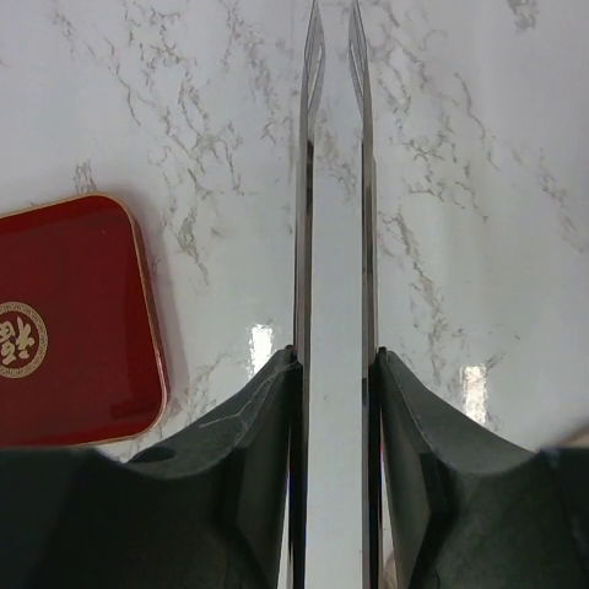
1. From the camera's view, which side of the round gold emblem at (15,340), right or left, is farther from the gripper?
Left.
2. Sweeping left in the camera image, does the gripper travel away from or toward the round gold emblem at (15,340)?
Toward.
